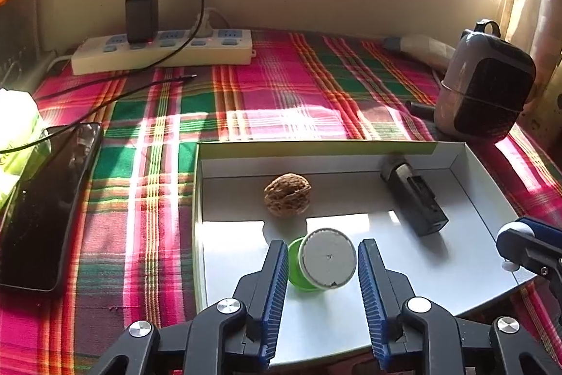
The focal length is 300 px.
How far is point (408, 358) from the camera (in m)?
0.065
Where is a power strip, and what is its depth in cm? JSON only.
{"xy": [103, 54], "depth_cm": 28.3}
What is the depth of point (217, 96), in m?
0.294
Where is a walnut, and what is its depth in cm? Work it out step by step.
Location: (286, 198)
Opposite edges: (264, 195), (309, 195)
Span in the image = 309 - 264 = 45 px
Real span ≈ 3.0 cm
Distance from the camera = focal length * real span / span in the image = 300 * 3.0 / 45 = 20.0 cm
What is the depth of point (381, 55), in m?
0.500
